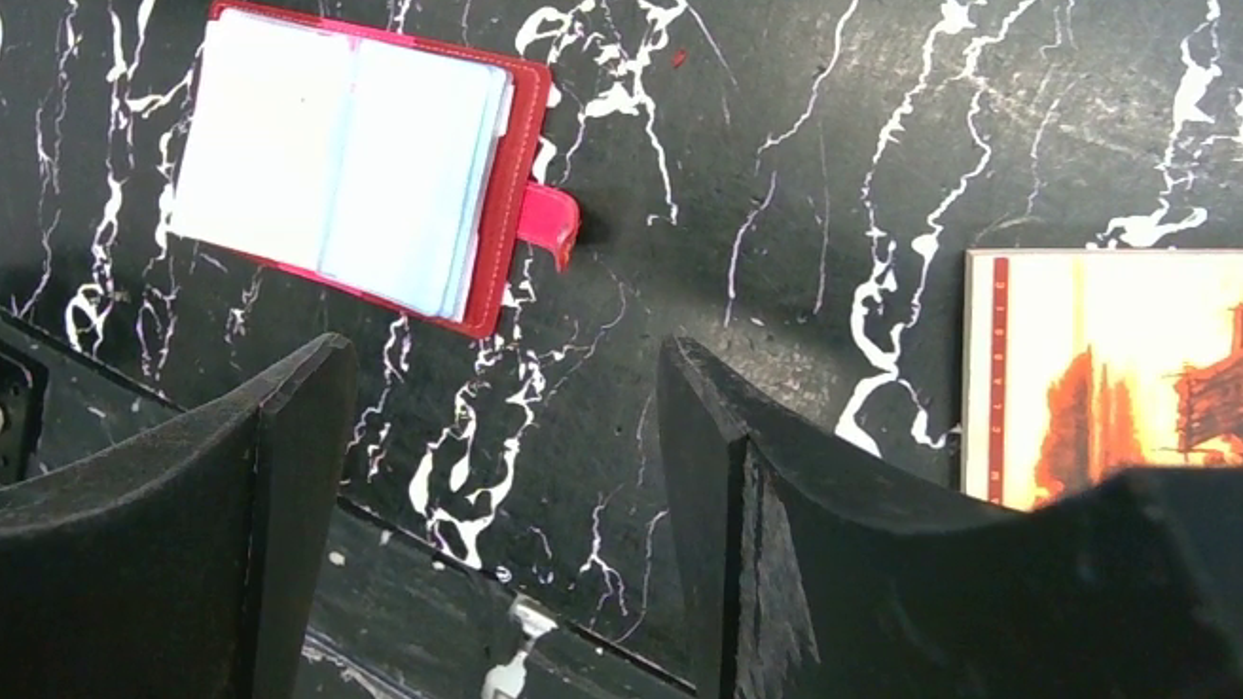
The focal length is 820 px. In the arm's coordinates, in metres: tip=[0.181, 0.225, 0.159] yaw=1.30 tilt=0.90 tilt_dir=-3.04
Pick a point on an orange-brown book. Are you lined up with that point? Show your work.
Orange-brown book: at (1152, 357)
Where the gripper would land if lowered straight down: (693, 286)
Error right in the picture ≈ 0.127 m
Error up in the picture ≈ -0.013 m
Picture right, in the arm's axes = (cos(yaw), sin(yaw)) = (cos(1.30), sin(1.30)) = (0.267, 0.964)
Picture up, in the arm's axes = (-sin(yaw), cos(yaw)) = (-0.964, 0.267)
Move = error right × picture right + error up × picture up = 0.127 × (0.267, 0.964) + (-0.013) × (-0.964, 0.267) = (0.046, 0.119) m
Target = tip + move = (0.181, 0.225) + (0.046, 0.119) = (0.227, 0.344) m
Distance to move = √(0.046² + 0.119²) = 0.128 m
Lined up (within 0.02 m)? 0.128 ≥ 0.02, so no
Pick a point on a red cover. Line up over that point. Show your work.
Red cover: at (533, 78)
Where the gripper would land if lowered straight down: (693, 286)
Error right in the picture ≈ -0.057 m
Error up in the picture ≈ 0.074 m
Picture right, in the arm's axes = (cos(yaw), sin(yaw)) = (cos(1.30), sin(1.30)) = (0.267, 0.964)
Picture up, in the arm's axes = (-sin(yaw), cos(yaw)) = (-0.964, 0.267)
Move = error right × picture right + error up × picture up = -0.057 × (0.267, 0.964) + 0.074 × (-0.964, 0.267) = (-0.087, -0.035) m
Target = tip + move = (0.181, 0.225) + (-0.087, -0.035) = (0.094, 0.190) m
Distance to move = √((-0.087)² + (-0.035)²) = 0.094 m
Lined up already (within 0.02 m)? 0.094 ≥ 0.02, so no
